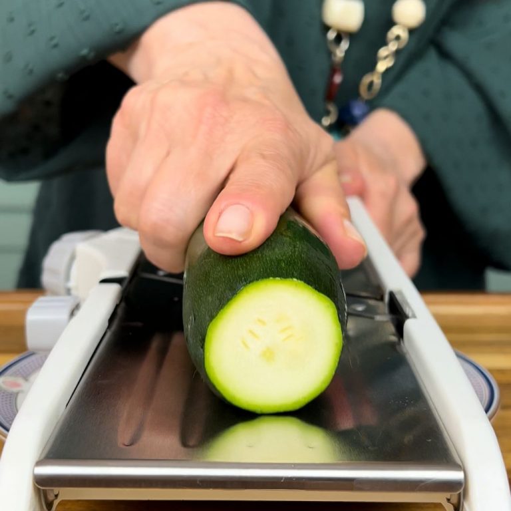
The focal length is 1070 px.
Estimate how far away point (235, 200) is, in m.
0.378
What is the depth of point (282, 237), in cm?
38.4
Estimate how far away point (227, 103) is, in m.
0.447
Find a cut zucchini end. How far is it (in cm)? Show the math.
Location: (273, 346)
Edge pixels: (217, 390), (331, 301)
Apparent span = √((331 − 217)² + (390 − 301)²) = 145 px
Physical span ≈ 4.9 cm
Depth = focal length × physical span ÷ apparent span = 1070 × 4.9 ÷ 145 = 36.2 cm
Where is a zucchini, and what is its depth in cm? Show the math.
Location: (265, 317)
Edge pixels: (263, 411), (289, 209)
Apparent span = √((289 − 263)² + (411 − 209)²) = 204 px
Physical span ≈ 6.9 cm
Depth = focal length × physical span ÷ apparent span = 1070 × 6.9 ÷ 204 = 36.2 cm
